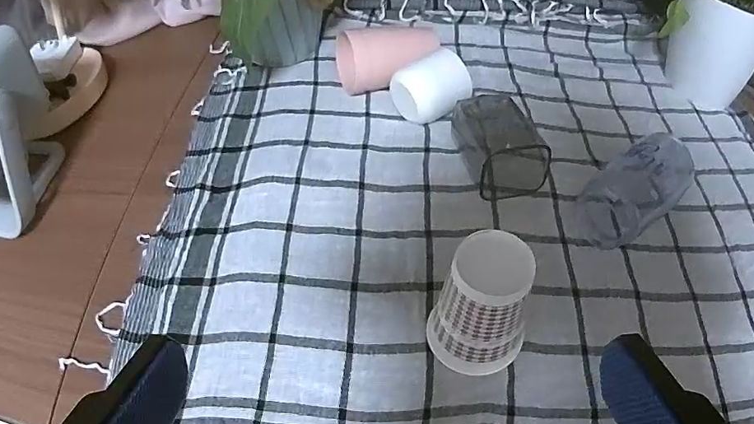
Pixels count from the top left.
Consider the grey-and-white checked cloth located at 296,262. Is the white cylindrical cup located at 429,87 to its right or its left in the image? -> right
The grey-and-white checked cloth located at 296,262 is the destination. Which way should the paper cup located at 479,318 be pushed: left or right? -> left
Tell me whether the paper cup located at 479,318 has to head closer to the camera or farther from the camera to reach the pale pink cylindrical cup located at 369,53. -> farther
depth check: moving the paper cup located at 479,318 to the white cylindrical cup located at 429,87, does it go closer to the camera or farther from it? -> farther
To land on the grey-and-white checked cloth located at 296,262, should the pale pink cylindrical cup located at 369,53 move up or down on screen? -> down
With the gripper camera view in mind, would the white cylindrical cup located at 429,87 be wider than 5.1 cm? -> yes
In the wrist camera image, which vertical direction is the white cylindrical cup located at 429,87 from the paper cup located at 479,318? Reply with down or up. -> up
